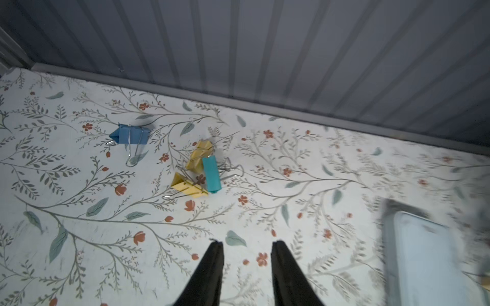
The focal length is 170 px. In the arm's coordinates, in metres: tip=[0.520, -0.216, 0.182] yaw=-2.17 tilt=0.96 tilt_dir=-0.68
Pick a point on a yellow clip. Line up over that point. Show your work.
Yellow clip: pixel (203, 151)
Where the gripper would land: (231, 250)
Gap right in the image ≈ -0.050 m
Gap up in the image ≈ 0.130 m
Image right, in the arm's axes = (cos(yaw), sin(yaw)) = (cos(-2.17), sin(-2.17)) = (-0.564, -0.826)
Image up, in the arm's axes = (-sin(yaw), cos(yaw)) = (0.826, -0.564)
Move = gap right * image right + gap up * image up = -0.050 * (-0.564, -0.826) + 0.130 * (0.826, -0.564) = (0.136, -0.032) m
Goal = tip + move = (0.520, -0.216) + (0.136, -0.032) = (0.656, -0.248) m
Length of the move = sqrt(0.136^2 + (-0.032)^2) = 0.140 m
Lined up before moving (within 0.02 m)? 0.140 >= 0.02, so no
